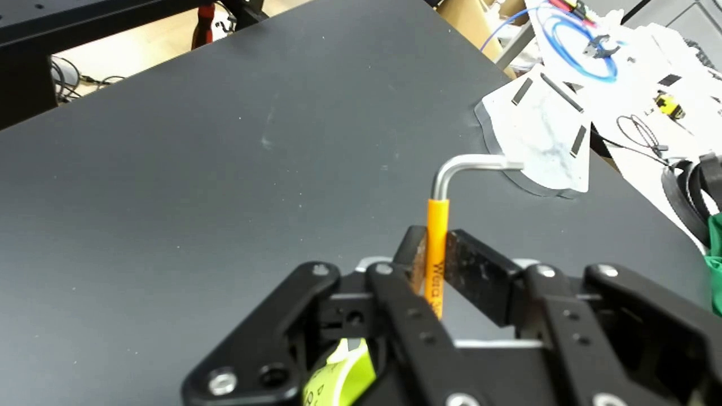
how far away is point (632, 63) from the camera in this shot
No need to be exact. 101 cm
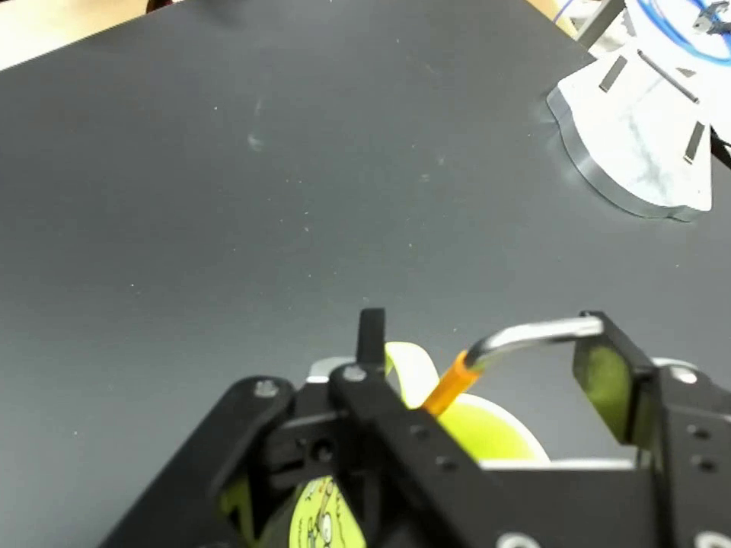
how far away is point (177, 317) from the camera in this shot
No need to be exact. 30 cm
